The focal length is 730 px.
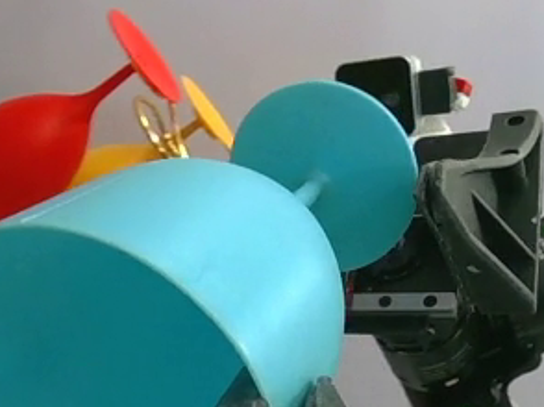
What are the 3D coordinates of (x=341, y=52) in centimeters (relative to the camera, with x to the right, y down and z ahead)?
(6.8, -14.4, 72.4)

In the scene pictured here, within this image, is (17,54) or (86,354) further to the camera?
(17,54)

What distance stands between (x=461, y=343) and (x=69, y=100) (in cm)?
31.7

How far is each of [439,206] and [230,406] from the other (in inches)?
5.32

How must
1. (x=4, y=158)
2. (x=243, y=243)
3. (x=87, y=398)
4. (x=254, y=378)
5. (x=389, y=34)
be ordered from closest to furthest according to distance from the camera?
(x=254, y=378) → (x=243, y=243) → (x=87, y=398) → (x=4, y=158) → (x=389, y=34)

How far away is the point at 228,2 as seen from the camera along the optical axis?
28.71 inches

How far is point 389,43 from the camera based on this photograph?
0.719 m

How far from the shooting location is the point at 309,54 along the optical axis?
0.727 meters

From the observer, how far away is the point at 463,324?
37.1 centimetres

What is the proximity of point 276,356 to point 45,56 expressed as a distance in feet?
2.259

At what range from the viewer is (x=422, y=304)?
1.008ft

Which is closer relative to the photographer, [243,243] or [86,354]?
[243,243]

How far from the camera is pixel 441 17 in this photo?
28.06 inches

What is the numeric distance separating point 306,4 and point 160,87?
0.877 feet

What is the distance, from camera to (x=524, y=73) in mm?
713

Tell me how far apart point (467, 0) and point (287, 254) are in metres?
0.623

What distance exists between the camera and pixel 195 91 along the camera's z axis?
0.640m

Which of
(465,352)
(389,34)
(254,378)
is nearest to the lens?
(254,378)

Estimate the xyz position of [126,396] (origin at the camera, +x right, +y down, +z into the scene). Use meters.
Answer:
(-0.034, 0.046, 0.168)

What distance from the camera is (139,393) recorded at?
0.553ft

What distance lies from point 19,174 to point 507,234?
0.359 m

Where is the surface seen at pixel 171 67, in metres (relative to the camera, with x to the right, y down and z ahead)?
(-0.099, -0.132, 0.741)

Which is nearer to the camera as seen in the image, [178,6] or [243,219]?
[243,219]
